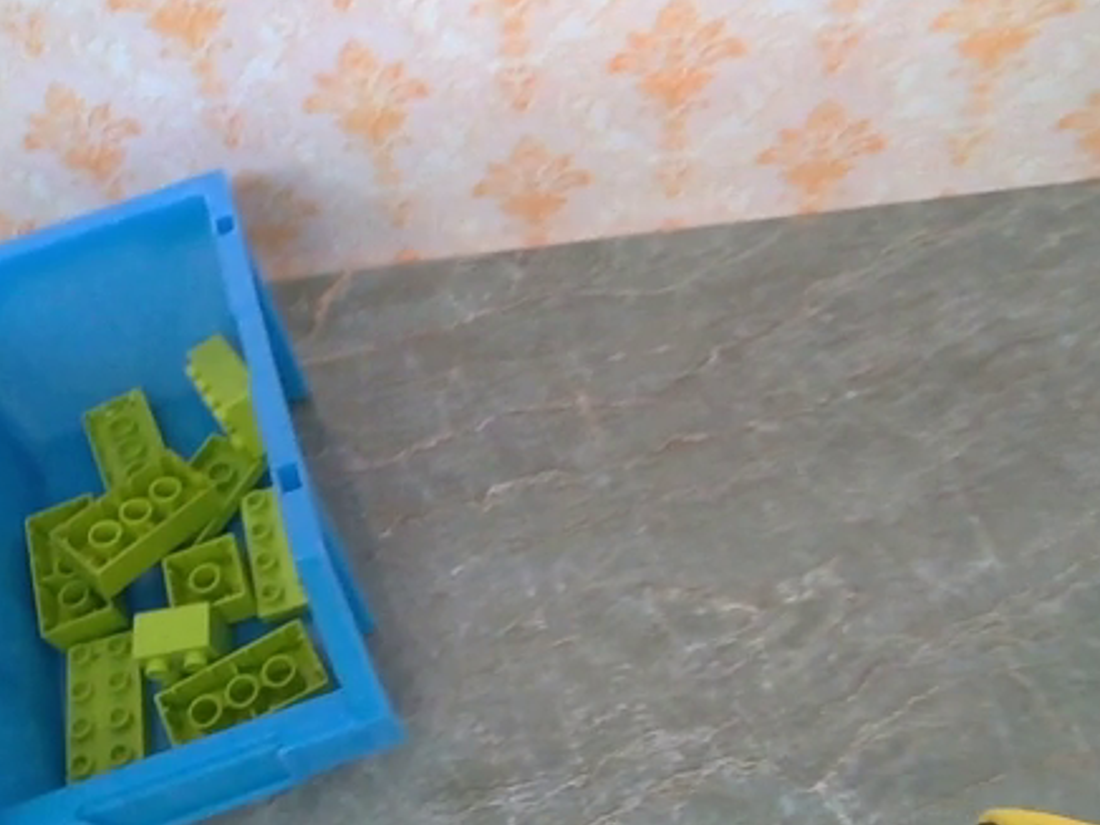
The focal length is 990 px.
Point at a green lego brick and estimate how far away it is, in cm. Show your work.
Location: (104, 679)
Edge pixels: (66, 706), (142, 706)
Apparent size = 142 − 66 = 76 px
Actual size ≈ 3.2 cm
Depth = focal length × actual size ÷ apparent size = 990 × 3.2 ÷ 76 = 41.7 cm
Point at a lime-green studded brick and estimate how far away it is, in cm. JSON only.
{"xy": [278, 591], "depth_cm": 41.6}
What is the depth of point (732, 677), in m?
0.386
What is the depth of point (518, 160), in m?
0.493
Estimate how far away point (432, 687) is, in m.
0.401
